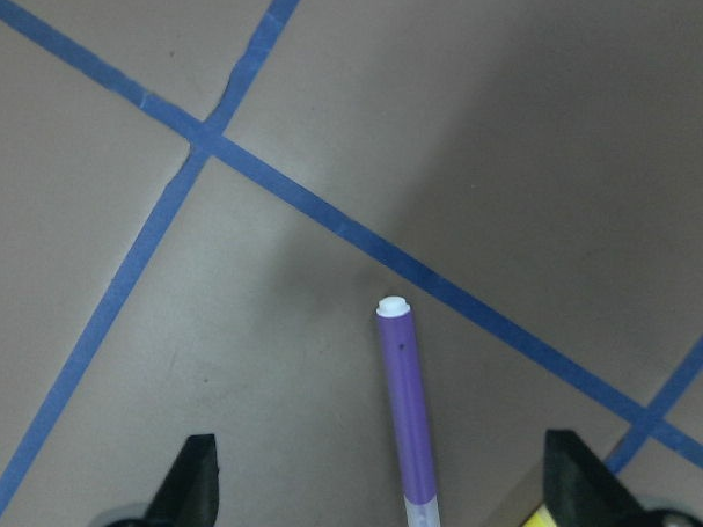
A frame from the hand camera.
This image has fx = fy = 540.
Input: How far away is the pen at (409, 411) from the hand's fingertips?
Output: 8.9 centimeters
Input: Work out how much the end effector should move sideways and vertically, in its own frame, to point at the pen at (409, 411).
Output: 2.1 centimeters to the right, then 2.6 centimeters down
